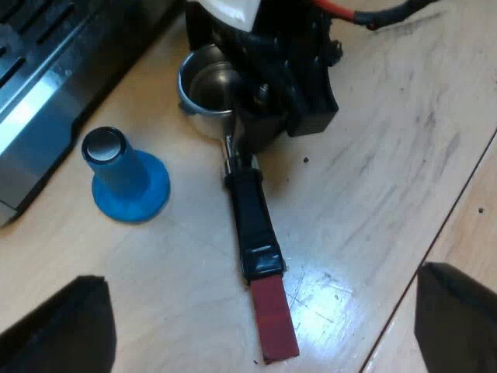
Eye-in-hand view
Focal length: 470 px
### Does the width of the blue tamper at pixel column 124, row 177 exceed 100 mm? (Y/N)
N.

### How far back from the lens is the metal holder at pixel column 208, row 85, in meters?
0.329 m from the camera.

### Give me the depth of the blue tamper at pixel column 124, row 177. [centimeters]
27.4 cm or so.

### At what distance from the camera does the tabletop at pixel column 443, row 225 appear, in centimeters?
Looks like 31.3 cm.

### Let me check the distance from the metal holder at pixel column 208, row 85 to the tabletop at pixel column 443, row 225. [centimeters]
18.5 cm or so.

